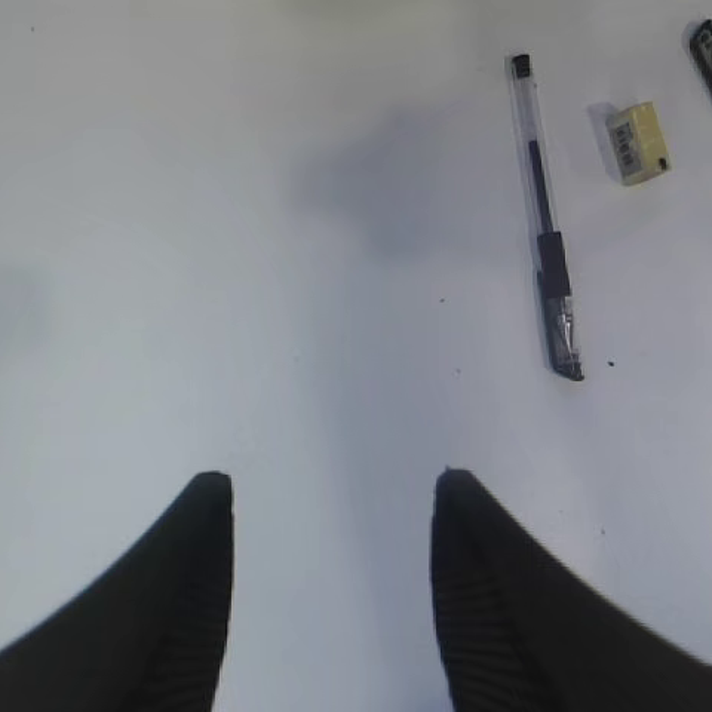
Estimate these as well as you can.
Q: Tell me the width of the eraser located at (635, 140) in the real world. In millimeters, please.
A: roughly 24 mm
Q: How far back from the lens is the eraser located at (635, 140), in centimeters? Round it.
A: roughly 33 cm
